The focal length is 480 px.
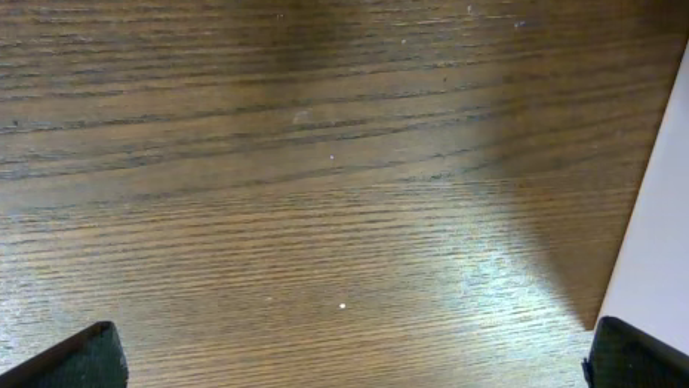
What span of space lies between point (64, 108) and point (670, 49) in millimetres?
170

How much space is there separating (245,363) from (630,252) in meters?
0.14

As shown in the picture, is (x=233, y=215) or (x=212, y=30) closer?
(x=212, y=30)

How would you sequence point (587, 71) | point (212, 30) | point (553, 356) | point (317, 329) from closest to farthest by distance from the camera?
point (212, 30), point (587, 71), point (317, 329), point (553, 356)

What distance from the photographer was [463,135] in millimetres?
141

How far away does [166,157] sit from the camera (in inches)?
5.06

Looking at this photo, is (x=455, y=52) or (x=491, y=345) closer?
(x=455, y=52)

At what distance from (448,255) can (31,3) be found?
0.13 metres

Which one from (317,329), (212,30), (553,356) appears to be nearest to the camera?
(212,30)

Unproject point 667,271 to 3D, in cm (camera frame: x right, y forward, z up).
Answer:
(10.6, 15.3, -2.5)

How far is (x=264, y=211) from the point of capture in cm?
14.1

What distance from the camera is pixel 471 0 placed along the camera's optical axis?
0.405 feet

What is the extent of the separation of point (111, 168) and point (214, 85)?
1.38 inches

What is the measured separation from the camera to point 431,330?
174 mm

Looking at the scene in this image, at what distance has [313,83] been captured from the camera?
12.6cm

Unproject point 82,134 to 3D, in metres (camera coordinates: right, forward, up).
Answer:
(-0.066, 0.122, 0.015)

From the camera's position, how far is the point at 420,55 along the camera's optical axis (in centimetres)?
12.8

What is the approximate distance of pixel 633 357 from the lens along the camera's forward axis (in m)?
0.08

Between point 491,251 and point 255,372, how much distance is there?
3.56 inches

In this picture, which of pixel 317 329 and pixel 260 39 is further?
pixel 317 329

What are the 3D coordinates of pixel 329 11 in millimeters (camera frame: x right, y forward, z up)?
(-4, 119, 46)

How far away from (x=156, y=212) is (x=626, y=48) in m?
0.14

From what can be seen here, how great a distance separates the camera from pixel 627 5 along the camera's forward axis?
13.1 centimetres
